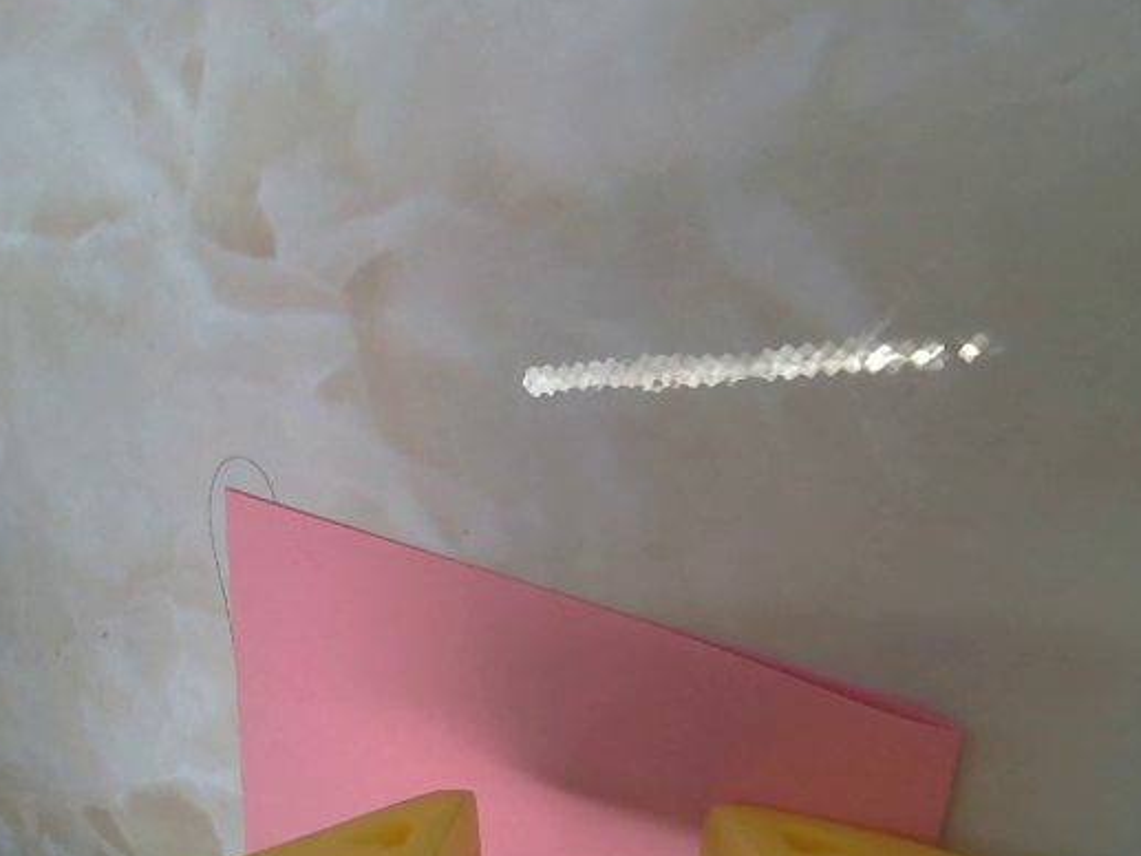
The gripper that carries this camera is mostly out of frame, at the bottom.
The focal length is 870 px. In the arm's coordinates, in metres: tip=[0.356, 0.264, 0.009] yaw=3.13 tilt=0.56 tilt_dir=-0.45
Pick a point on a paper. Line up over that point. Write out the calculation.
Paper: at (402, 671)
Where the gripper would land: (621, 815)
Error right in the image: about -0.031 m
Error up in the image: about 0.011 m
Image right, in the arm's axes = (cos(yaw), sin(yaw)) = (cos(3.13), sin(3.13)) = (-1.000, 0.012)
Image up, in the arm's axes = (-sin(yaw), cos(yaw)) = (-0.012, -1.000)
Move = error right * image right + error up * image up = -0.031 * (-1.000, 0.012) + 0.011 * (-0.012, -1.000) = (0.031, -0.011) m
Goal = tip + move = (0.356, 0.264) + (0.031, -0.011) = (0.387, 0.253) m
Length of the move = sqrt(0.031^2 + (-0.011)^2) = 0.033 m
Lined up already (within 0.02 m)? 0.033 >= 0.02, so no
